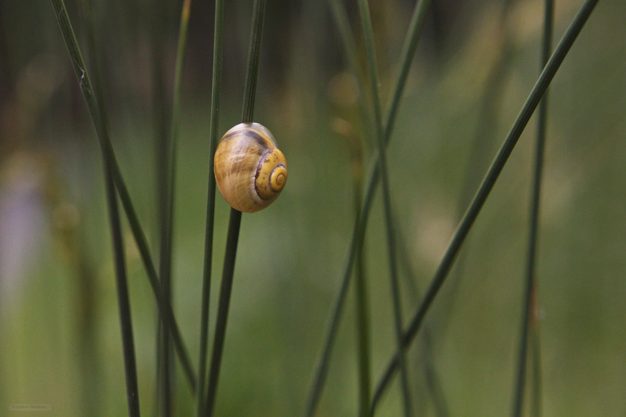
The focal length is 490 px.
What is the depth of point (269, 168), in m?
0.104
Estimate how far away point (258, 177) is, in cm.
10.2
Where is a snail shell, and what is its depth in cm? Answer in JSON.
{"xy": [249, 167], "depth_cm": 10.0}
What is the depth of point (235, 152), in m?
0.098
